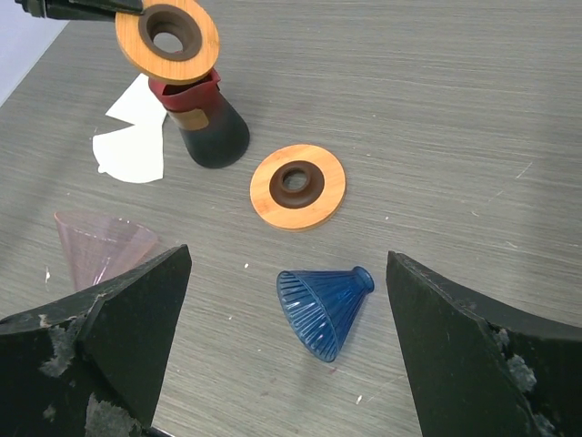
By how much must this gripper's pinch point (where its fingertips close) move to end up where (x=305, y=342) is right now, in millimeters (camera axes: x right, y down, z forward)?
(16, 107, 207)

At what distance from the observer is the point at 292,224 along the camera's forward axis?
1.372 feet

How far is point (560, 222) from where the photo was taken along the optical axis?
370 mm

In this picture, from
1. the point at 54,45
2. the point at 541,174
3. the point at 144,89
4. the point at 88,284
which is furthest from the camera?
the point at 54,45

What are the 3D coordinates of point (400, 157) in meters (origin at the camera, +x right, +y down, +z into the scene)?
(0.134, -0.075, 0.442)

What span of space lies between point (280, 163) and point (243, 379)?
0.841 feet

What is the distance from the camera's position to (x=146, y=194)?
0.50 meters

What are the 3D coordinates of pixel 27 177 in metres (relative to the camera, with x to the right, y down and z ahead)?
(-0.421, -0.065, 0.560)

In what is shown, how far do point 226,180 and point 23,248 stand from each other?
30.9 centimetres

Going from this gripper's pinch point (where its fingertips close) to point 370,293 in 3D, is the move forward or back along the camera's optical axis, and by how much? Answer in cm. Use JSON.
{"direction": "forward", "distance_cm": 22.9}

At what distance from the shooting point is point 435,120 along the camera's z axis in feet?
1.49

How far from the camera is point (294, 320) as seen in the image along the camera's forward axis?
0.37 m

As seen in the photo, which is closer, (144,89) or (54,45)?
(144,89)

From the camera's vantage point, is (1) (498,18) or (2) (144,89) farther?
(2) (144,89)

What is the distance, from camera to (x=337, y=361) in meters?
0.36

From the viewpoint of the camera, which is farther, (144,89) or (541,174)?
(144,89)

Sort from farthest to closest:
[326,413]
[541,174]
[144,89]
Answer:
[144,89]
[541,174]
[326,413]

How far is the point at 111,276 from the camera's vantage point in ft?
1.47

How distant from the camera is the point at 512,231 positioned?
0.38 m

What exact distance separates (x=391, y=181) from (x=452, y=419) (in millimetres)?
363

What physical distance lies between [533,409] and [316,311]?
1.010ft

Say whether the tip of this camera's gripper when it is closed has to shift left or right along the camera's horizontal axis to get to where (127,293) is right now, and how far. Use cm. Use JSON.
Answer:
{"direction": "left", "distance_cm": 4.2}

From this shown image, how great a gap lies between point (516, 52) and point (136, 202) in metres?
0.56

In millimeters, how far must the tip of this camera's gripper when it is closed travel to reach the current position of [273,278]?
264

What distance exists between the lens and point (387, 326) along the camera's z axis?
14.22 inches

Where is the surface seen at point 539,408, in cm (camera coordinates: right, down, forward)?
(4.3, 3.3, 6.1)

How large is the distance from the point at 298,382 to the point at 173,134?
1.277 feet
